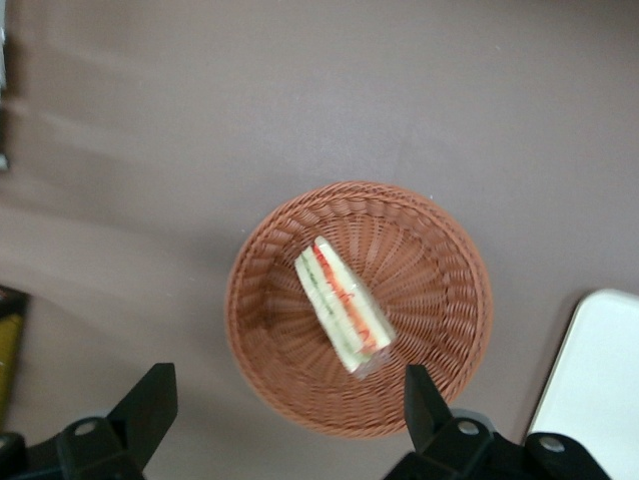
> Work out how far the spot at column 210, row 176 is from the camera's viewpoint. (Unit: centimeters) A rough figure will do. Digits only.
47
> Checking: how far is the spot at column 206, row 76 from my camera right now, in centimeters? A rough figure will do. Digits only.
45
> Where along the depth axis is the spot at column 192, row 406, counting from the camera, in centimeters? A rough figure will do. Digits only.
50
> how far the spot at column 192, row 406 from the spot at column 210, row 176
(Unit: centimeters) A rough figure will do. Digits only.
30
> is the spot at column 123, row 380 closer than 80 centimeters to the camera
yes
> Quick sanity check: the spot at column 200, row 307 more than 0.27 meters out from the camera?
yes
